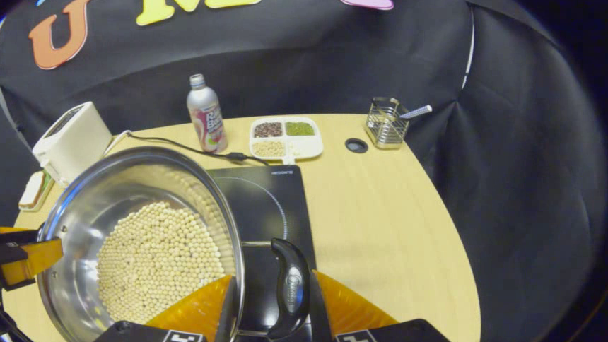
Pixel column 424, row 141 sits 82 cm from the camera.
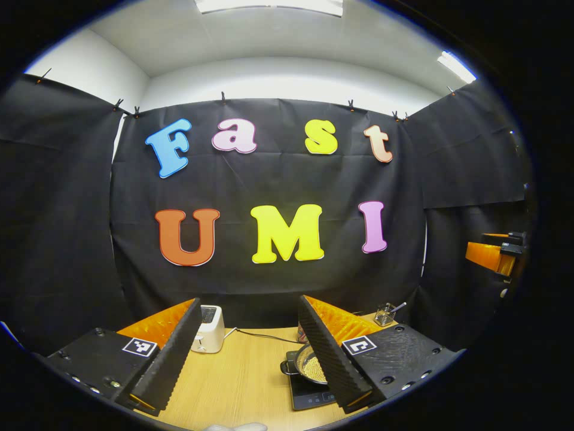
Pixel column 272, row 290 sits 81 cm from the camera.
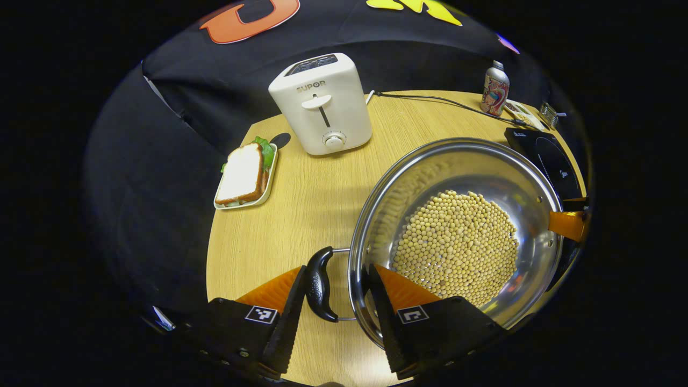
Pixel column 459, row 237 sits 16 cm from the camera.
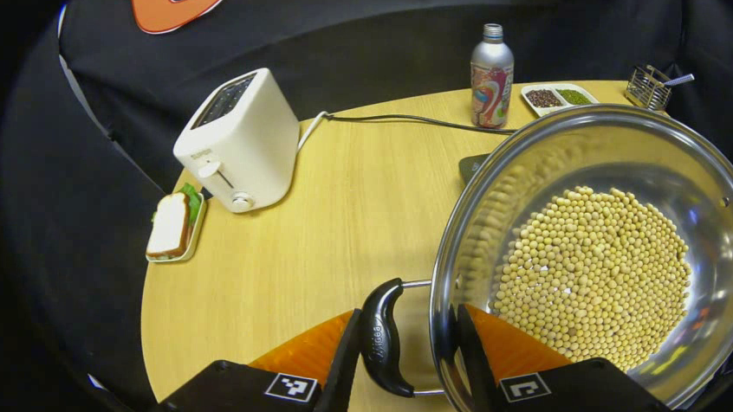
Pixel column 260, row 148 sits 35 cm from the camera.
